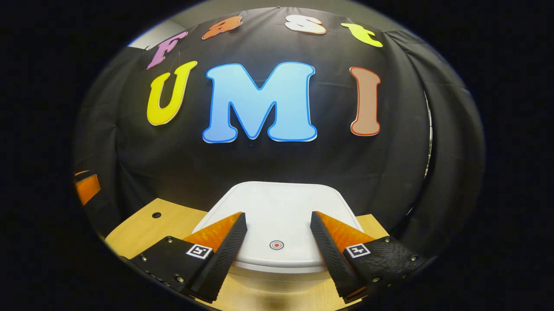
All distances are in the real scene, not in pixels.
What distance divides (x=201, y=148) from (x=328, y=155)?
0.42m

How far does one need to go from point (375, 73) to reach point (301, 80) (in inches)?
13.09

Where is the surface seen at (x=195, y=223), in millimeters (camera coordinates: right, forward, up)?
(-332, 427, -293)

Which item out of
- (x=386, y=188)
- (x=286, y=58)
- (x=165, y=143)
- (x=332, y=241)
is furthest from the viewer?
(x=386, y=188)

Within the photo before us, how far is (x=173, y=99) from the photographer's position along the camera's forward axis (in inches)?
13.74

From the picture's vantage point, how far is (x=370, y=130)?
1.317 ft

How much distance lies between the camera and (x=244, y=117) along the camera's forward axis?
0.37 metres

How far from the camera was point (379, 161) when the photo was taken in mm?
441

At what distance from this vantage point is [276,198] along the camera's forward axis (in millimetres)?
218

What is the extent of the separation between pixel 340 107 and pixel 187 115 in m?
0.50

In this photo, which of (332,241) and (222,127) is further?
(222,127)

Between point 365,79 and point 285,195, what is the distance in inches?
20.01

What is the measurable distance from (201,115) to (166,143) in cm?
20.5

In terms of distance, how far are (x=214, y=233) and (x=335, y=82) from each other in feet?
1.63

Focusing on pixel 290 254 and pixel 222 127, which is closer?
pixel 290 254

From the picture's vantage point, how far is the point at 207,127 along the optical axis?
0.38 m

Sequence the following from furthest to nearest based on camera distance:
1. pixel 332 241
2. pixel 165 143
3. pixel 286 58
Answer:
pixel 165 143, pixel 286 58, pixel 332 241

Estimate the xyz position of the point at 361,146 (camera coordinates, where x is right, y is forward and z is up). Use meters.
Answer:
(0.290, 0.422, 0.053)

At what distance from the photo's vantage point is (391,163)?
433 mm

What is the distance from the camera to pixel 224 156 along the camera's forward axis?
16.29 inches

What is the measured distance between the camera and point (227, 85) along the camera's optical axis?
338 millimetres

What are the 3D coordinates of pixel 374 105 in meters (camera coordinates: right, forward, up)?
(0.343, 0.371, 0.221)

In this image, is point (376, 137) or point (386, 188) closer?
point (376, 137)
